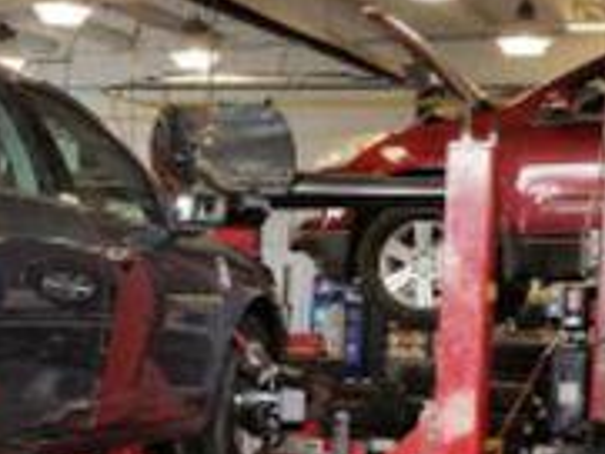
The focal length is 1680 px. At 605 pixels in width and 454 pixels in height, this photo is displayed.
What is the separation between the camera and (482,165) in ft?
14.1

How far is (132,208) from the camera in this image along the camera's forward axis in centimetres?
440

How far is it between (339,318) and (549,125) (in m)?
4.05

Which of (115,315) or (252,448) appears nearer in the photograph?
(115,315)

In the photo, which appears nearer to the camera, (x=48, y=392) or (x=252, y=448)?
(x=48, y=392)

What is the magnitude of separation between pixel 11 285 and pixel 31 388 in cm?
27

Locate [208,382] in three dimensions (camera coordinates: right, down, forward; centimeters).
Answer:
(-27, 45, 482)

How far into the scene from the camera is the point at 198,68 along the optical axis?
19.2 m

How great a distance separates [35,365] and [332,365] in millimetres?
6142

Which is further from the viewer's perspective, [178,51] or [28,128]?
[178,51]

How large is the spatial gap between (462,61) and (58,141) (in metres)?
14.7

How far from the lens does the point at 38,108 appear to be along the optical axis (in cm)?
403

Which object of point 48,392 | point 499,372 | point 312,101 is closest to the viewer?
point 48,392

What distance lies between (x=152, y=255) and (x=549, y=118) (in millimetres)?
3860

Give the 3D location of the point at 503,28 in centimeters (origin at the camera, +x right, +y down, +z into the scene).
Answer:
(206, -206, 1767)

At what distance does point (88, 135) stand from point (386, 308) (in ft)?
14.2

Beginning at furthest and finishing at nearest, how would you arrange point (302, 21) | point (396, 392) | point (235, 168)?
1. point (302, 21)
2. point (396, 392)
3. point (235, 168)

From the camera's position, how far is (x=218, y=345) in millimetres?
4872

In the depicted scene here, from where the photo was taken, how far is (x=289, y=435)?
598cm

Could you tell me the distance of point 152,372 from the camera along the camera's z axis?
4385 millimetres

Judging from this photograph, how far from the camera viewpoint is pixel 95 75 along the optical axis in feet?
66.8

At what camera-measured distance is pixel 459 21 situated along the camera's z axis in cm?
1768

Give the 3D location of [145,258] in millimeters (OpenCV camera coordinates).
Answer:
(-405, 82, 4301)
